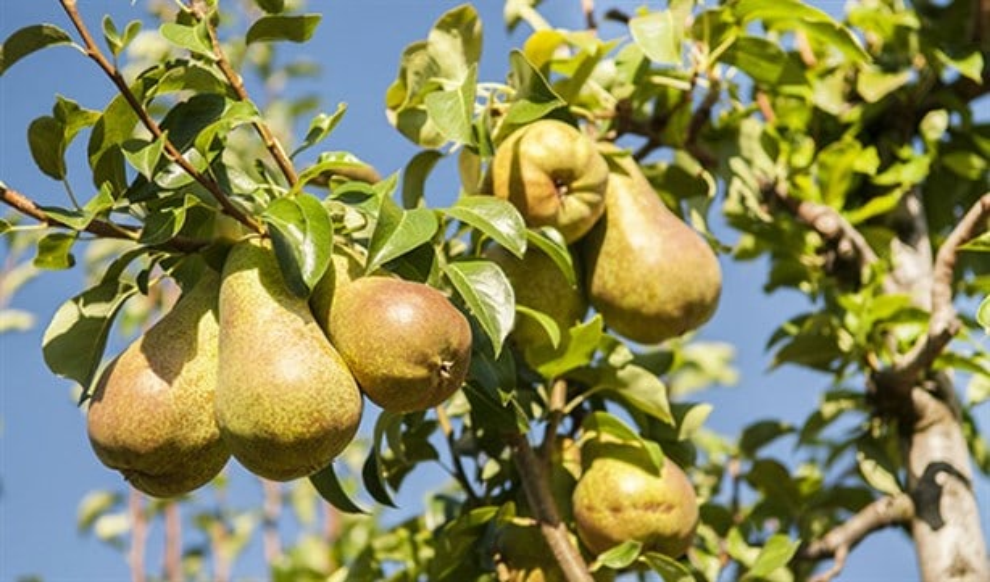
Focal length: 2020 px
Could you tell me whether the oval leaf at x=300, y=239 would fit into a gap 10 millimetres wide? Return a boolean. False
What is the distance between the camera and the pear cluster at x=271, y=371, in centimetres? 87.6 centimetres
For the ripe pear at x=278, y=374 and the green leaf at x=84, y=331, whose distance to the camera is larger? The green leaf
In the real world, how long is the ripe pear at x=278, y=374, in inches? 4.2 inches
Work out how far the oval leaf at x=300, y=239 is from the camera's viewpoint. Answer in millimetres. 902 millimetres
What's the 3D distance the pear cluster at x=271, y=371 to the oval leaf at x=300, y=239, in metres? 0.064 metres
